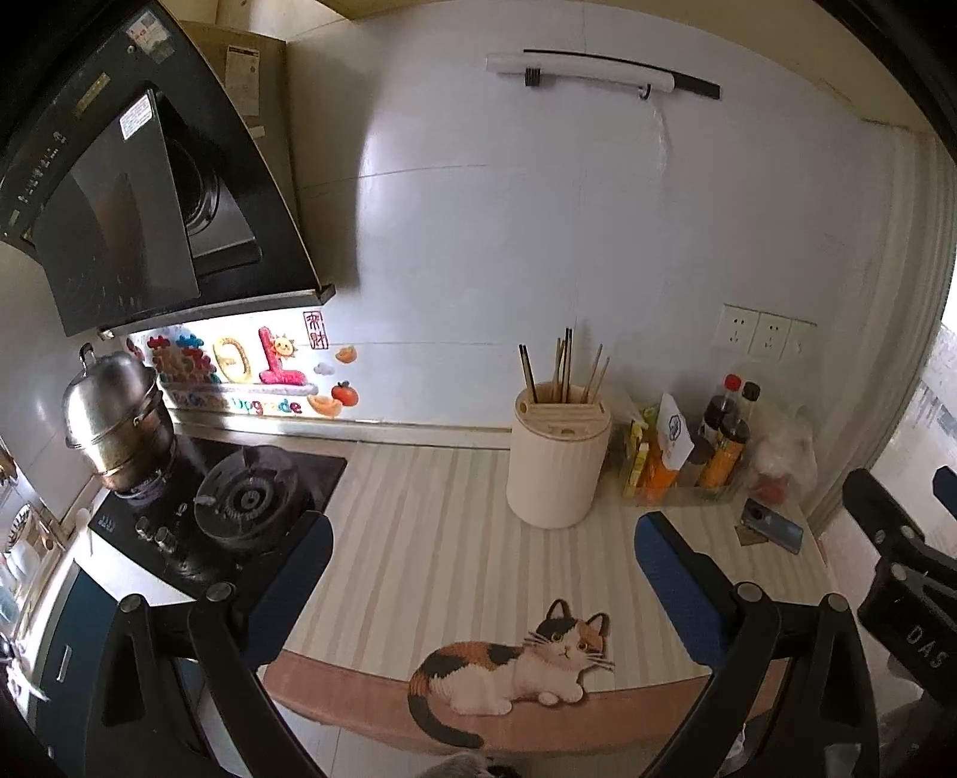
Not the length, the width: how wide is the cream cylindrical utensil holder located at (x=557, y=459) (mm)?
Just about 134 millimeters.
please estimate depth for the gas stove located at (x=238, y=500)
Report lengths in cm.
Depth: 55.8 centimeters.
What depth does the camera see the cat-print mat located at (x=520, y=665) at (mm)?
Estimated at 386 millimeters.
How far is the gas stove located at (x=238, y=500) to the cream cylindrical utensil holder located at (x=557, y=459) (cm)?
Around 57.1 centimeters, point to point.
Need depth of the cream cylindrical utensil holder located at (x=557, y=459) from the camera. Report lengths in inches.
It's 18.4 inches away.
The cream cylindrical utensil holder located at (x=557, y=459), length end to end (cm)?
I'd say 22.6 centimeters.
